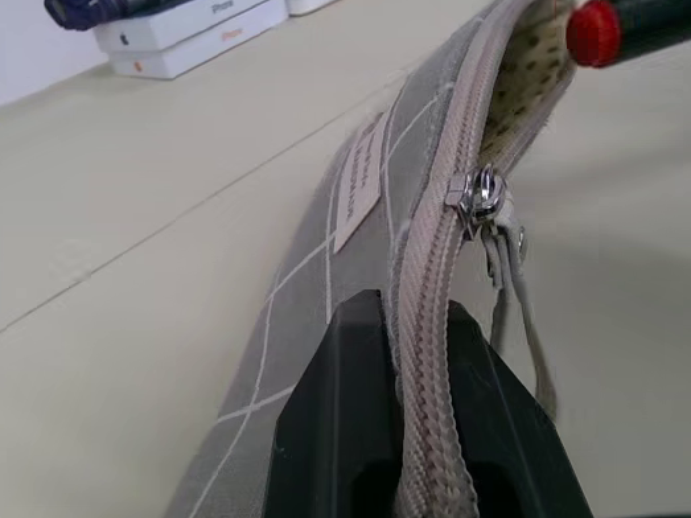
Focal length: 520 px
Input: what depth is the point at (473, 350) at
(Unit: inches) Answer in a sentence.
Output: The point at (473, 350) lies at roughly 2.7 inches from the camera.
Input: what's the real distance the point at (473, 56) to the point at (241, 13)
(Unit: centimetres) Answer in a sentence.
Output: The Euclidean distance from the point at (473, 56) to the point at (241, 13) measures 46.8 centimetres.
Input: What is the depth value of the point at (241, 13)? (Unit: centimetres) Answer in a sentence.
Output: The range from the camera to the point at (241, 13) is 51.7 centimetres.
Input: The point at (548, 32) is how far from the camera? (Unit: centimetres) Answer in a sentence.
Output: The z-distance from the camera to the point at (548, 32) is 15.1 centimetres.
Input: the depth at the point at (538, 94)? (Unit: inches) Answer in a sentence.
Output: From the viewpoint of this photo, the point at (538, 94) is 5.9 inches away.
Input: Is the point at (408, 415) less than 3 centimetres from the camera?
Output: No.
